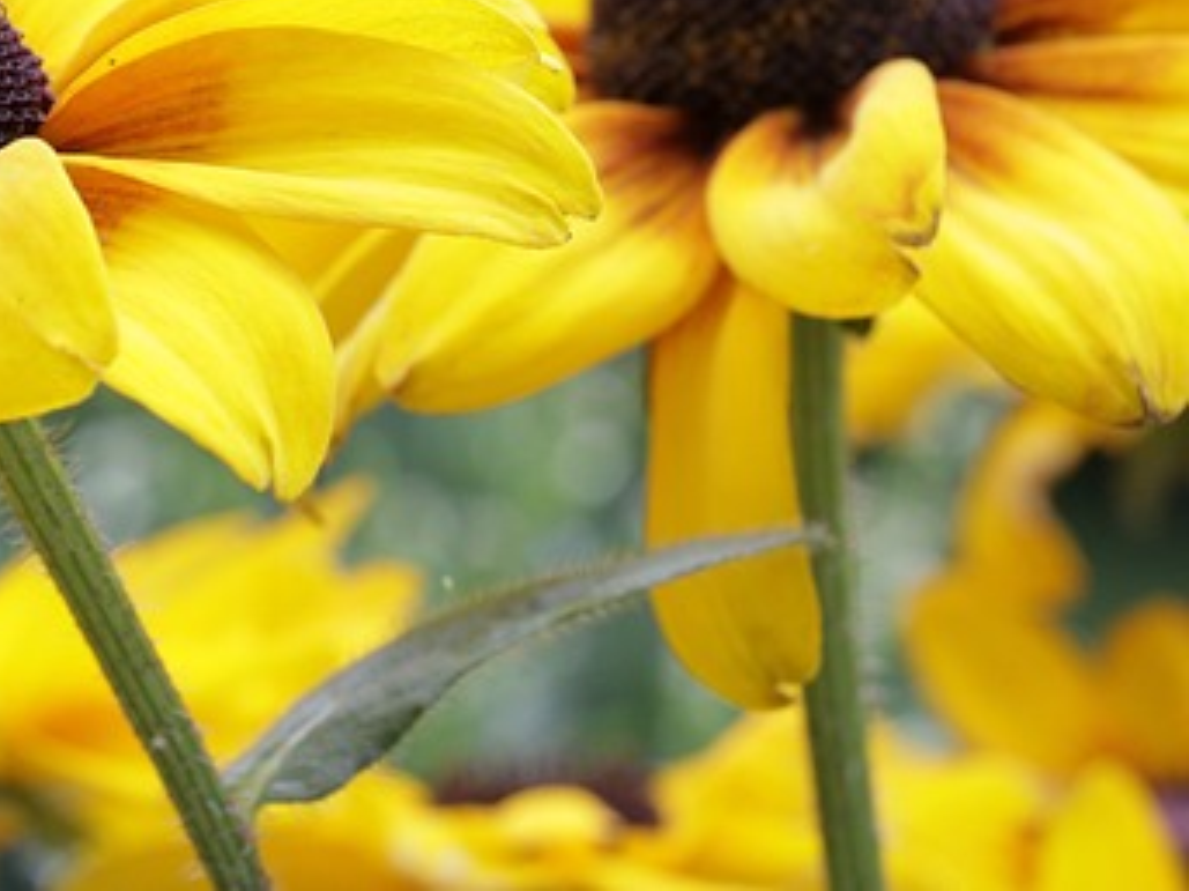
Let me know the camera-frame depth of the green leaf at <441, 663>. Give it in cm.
Approx. 30.6 centimetres.

